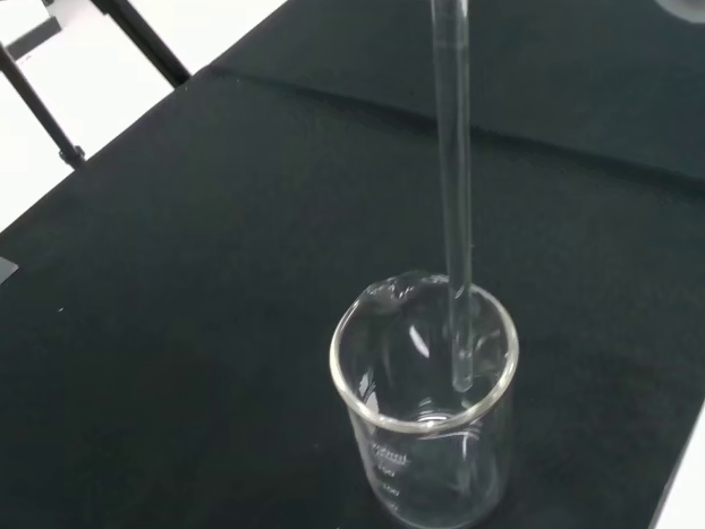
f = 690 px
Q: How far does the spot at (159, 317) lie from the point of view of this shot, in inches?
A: 16.0 in
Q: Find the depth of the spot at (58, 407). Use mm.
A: 375 mm
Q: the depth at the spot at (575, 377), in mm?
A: 339 mm
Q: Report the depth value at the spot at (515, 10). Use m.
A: 0.572 m
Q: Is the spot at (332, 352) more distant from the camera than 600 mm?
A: nope
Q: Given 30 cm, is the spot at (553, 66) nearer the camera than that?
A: nope
